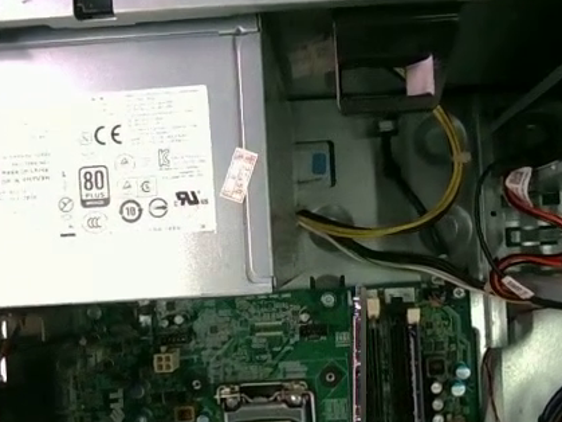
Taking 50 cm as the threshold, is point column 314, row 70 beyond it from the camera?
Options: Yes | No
No
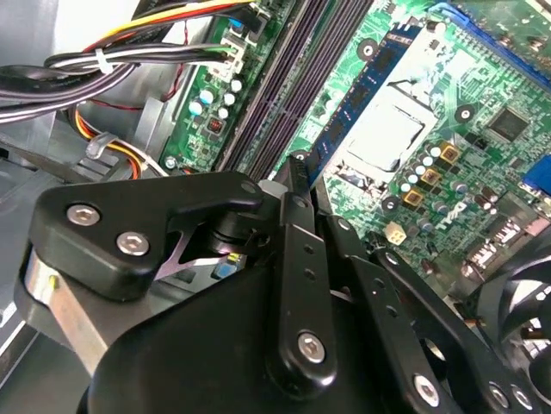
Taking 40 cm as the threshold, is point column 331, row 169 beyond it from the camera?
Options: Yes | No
No
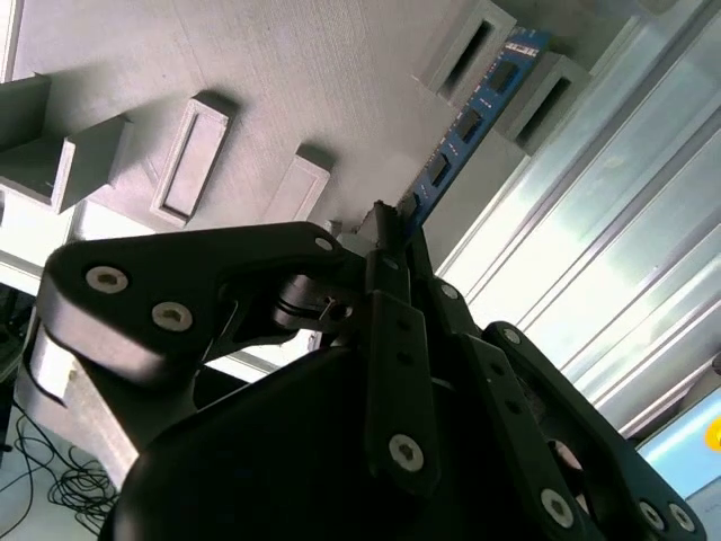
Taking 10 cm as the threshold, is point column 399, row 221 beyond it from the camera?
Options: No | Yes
Yes
